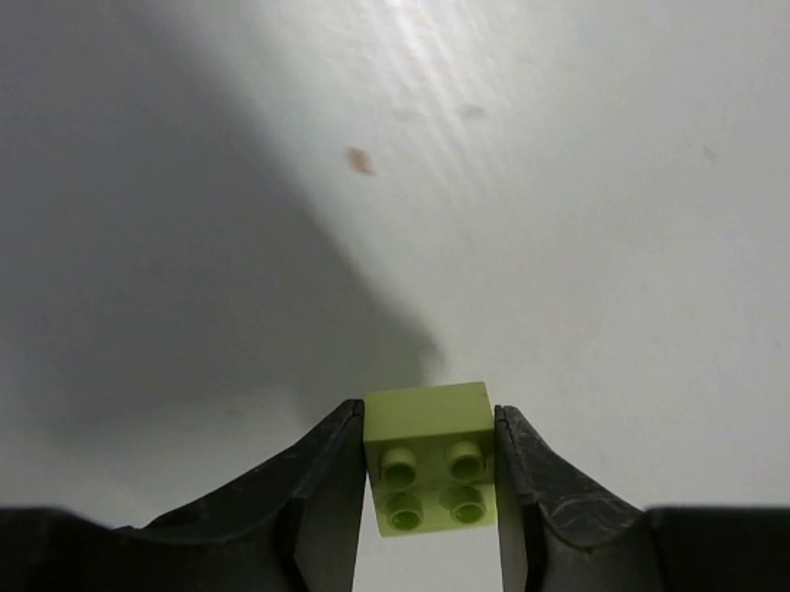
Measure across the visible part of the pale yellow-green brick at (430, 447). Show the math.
Actual size ~ 3.9 cm
Endpoints: (424, 386), (440, 530)
Apparent size = sqrt((440 - 424)**2 + (530 - 386)**2) = 145 px
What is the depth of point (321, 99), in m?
0.12
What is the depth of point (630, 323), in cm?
19.4
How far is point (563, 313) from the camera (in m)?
0.18
